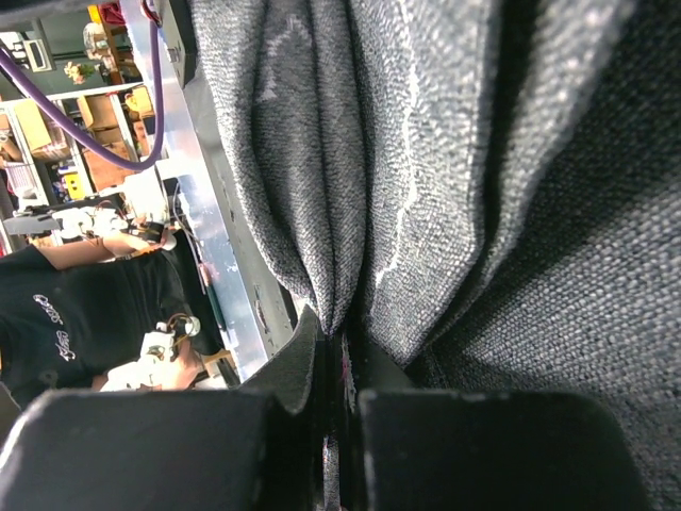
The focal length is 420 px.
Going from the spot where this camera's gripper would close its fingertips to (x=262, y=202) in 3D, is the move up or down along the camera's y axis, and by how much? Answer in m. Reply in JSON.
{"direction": "up", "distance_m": 0.034}

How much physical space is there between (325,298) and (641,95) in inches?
3.02

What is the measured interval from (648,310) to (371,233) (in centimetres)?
6.1

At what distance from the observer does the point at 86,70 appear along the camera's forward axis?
387.1 centimetres

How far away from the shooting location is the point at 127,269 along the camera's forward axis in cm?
101.8

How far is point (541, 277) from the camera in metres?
0.070

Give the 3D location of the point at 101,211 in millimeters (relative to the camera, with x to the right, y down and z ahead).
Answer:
(-525, -100, 916)

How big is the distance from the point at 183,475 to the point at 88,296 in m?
1.021

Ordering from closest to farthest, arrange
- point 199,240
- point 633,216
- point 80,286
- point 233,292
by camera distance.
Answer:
point 633,216 → point 233,292 → point 199,240 → point 80,286

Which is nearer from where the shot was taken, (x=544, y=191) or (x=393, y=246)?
(x=544, y=191)

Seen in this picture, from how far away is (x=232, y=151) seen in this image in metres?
0.098

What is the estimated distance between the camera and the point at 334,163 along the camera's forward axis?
0.317 feet

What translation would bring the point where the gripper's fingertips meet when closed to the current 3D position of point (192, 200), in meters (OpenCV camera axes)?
(-0.198, -0.097, 0.418)

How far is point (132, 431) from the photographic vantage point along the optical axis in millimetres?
32

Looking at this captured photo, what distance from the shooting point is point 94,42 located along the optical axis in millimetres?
4036

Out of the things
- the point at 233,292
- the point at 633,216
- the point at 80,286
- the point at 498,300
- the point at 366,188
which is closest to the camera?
the point at 633,216

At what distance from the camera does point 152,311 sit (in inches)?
39.73

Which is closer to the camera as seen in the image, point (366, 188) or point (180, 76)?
point (366, 188)

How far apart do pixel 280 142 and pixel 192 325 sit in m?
0.962

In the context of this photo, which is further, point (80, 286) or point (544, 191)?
point (80, 286)

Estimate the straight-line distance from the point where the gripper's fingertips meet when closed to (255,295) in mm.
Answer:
191

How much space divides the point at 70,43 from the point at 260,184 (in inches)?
203.77

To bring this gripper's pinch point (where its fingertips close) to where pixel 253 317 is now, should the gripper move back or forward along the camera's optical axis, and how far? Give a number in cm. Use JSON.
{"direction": "forward", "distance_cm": 23.3}

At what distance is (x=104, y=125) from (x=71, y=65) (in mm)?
1026

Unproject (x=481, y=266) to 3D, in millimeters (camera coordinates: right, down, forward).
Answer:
(25, 2, 72)

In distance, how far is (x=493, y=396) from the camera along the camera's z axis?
3.4 cm

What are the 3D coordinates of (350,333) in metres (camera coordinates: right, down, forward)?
(0.003, 0.021, 0.113)
